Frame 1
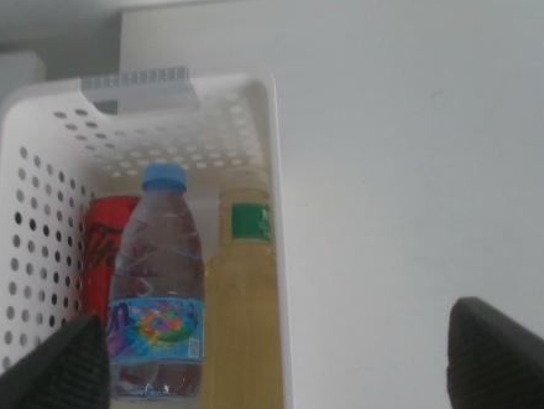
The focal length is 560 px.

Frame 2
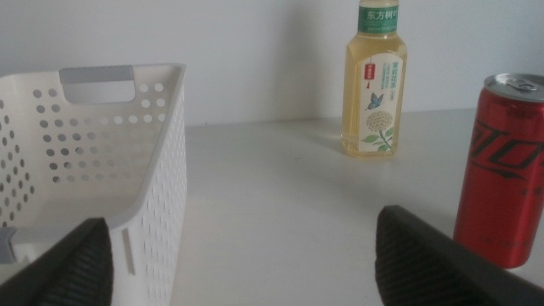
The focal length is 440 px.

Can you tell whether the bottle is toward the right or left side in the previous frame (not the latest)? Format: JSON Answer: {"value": "left"}
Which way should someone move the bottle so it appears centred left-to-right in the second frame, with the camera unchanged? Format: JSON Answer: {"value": "left"}
